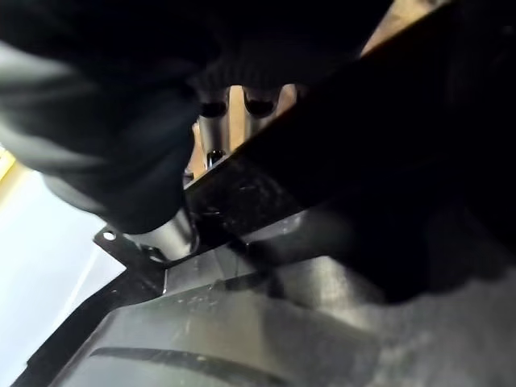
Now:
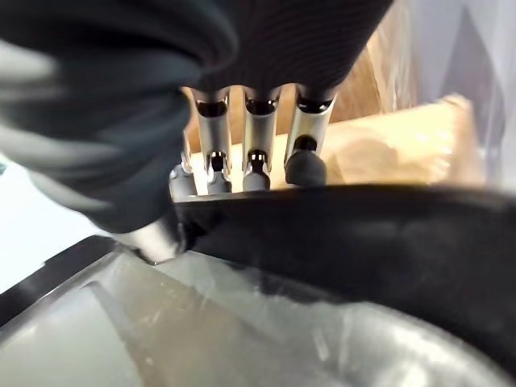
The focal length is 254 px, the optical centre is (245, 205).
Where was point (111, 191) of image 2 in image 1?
on the gripper
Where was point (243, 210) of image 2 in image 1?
moved
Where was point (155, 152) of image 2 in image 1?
on the gripper
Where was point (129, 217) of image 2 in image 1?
on the gripper
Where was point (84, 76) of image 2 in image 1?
on the gripper
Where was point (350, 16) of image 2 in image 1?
on the gripper
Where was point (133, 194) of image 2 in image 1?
on the gripper
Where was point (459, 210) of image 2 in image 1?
on the gripper
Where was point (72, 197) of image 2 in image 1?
on the gripper
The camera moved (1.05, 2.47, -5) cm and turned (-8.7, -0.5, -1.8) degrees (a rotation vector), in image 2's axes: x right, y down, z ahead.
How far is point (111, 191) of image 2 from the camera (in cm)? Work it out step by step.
Match in image 1: it moves with the camera, so can't triangulate
Depth by eye ≈ 6.6 cm
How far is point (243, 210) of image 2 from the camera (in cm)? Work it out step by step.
Match in image 1: it moved, so can't triangulate
Depth by eye ≈ 9.1 cm
